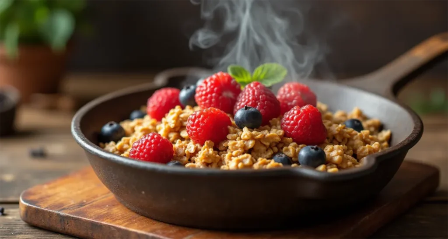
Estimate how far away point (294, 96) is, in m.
0.508
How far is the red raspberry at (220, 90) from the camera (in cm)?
49.4
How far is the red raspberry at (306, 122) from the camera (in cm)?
46.4
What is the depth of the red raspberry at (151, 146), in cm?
45.6
